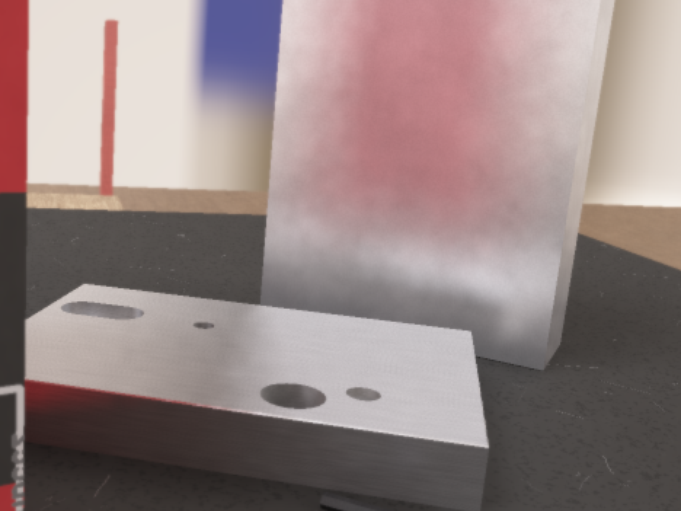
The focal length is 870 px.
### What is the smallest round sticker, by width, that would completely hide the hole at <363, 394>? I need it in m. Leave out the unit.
0.012

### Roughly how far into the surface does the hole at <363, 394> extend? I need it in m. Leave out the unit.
0.003

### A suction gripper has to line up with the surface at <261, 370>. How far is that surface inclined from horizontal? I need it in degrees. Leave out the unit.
0

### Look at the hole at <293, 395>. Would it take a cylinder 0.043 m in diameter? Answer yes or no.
no

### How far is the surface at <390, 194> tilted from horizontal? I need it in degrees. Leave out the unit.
90

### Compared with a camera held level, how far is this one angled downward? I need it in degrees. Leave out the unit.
12

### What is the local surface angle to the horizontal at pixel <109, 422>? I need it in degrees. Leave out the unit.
90

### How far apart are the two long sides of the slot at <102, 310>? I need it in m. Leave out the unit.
0.020

